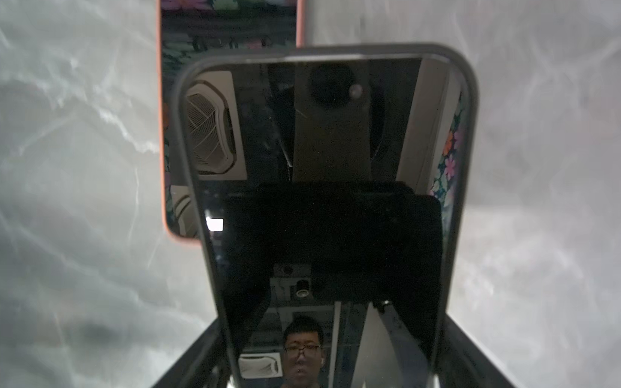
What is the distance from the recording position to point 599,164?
0.400ft

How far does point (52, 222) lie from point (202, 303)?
0.327ft

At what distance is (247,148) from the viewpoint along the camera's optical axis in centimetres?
7.2

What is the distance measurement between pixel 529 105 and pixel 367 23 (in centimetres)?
9.4

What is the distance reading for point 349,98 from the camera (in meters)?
0.066

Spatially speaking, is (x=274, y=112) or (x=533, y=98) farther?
(x=533, y=98)

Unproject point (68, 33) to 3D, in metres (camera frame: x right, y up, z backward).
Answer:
(-0.132, 0.083, -0.146)

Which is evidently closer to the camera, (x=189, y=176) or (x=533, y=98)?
(x=189, y=176)

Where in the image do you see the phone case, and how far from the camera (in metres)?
(229, 3), 0.123 metres

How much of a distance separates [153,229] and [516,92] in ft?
0.697

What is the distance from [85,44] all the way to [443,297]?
0.211 meters

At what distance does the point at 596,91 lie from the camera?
117 millimetres

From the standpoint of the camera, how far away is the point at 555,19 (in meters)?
0.115

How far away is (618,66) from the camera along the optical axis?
11.5cm

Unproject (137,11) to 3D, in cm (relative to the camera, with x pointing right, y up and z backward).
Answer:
(-9.3, 9.3, -14.0)

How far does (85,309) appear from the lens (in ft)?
0.548

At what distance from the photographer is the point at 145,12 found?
0.140 metres

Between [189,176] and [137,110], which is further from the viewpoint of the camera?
[137,110]
